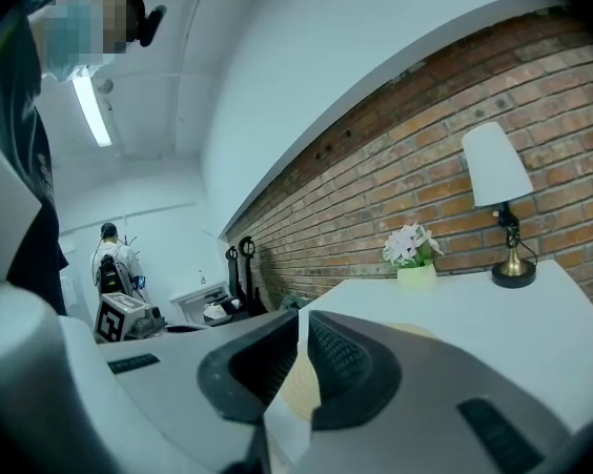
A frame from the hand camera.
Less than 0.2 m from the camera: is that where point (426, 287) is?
Nope.
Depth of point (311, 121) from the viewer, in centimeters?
About 54.2 cm.
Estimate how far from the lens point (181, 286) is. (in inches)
I'd say 78.8 in.
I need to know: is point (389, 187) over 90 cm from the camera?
Nope.
